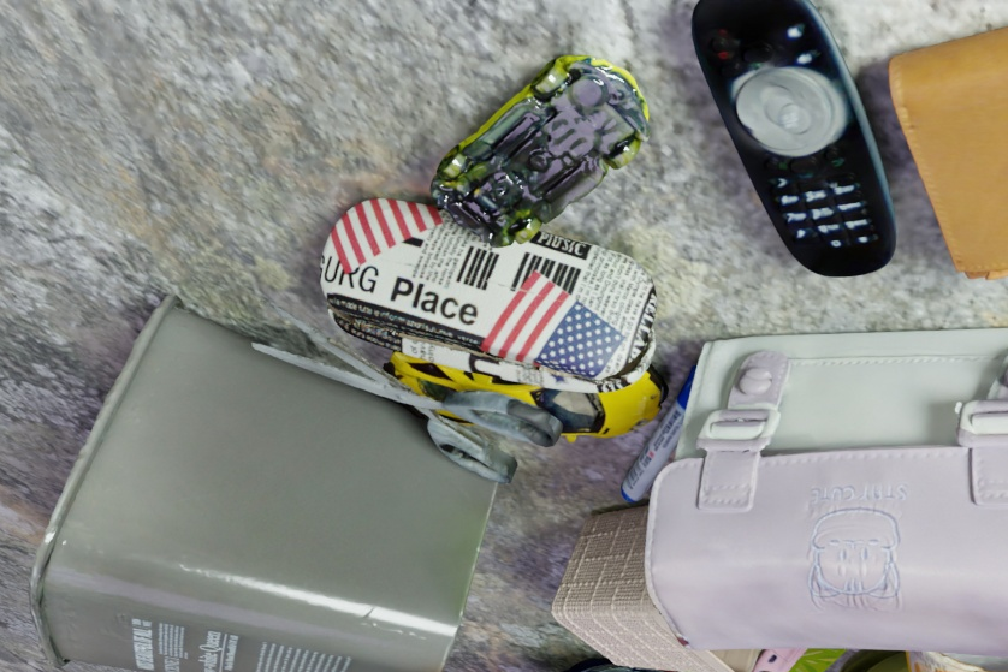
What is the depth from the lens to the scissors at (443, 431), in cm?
58.4
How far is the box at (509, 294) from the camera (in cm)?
51.5
